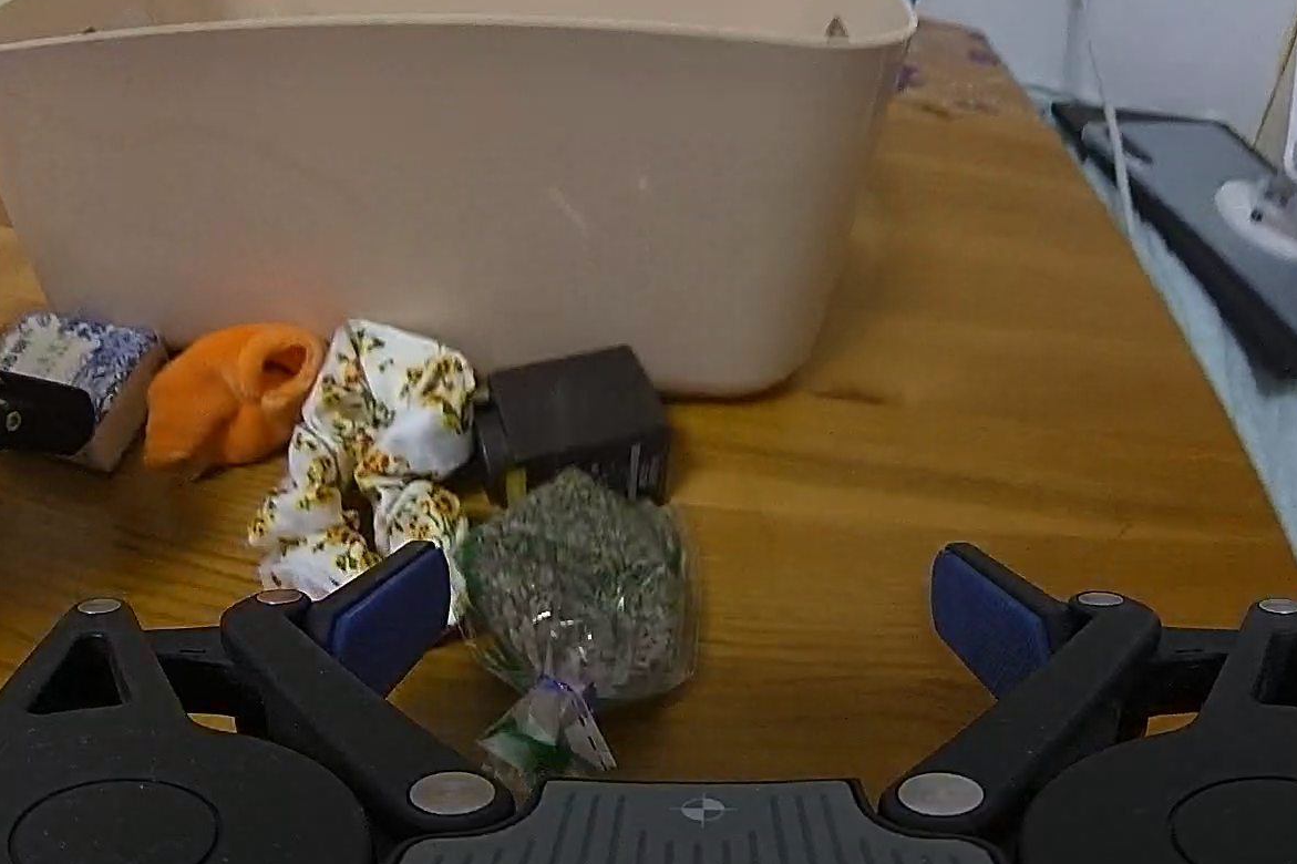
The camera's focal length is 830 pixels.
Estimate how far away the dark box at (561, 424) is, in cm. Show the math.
Real size ≈ 4.9 cm
Edge pixels: (473, 426), (670, 423)
Size in the image = √((670 − 473)² + (426 − 423)²) = 197 px
Depth = focal length × real size / size in the image = 830 × 4.9 / 197 = 20.6 cm
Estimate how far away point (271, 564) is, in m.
0.17
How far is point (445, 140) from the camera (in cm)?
17.6
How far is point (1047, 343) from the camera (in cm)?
29.9
